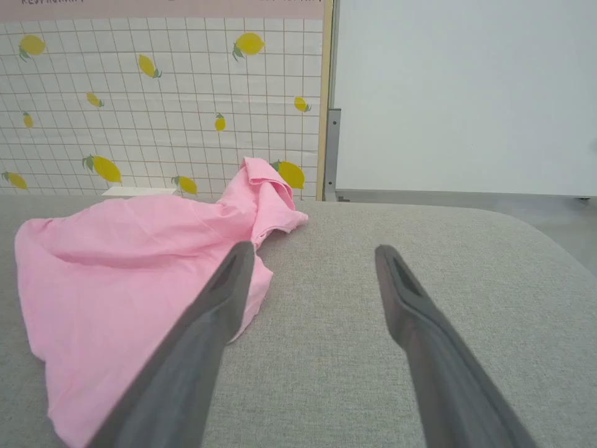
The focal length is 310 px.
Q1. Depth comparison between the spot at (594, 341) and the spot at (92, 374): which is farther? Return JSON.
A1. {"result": "spot at (594, 341)"}

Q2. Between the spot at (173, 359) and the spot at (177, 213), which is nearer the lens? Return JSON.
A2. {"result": "spot at (173, 359)"}

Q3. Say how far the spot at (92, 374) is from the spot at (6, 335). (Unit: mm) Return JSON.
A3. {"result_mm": 101}

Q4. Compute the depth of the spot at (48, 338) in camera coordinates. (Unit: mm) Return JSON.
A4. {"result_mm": 228}

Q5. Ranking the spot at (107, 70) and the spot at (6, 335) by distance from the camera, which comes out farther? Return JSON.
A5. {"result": "spot at (107, 70)"}

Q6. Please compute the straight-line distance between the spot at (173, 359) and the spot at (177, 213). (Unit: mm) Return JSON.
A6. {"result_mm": 268}

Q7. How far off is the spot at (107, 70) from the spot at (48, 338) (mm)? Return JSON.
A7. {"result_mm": 844}

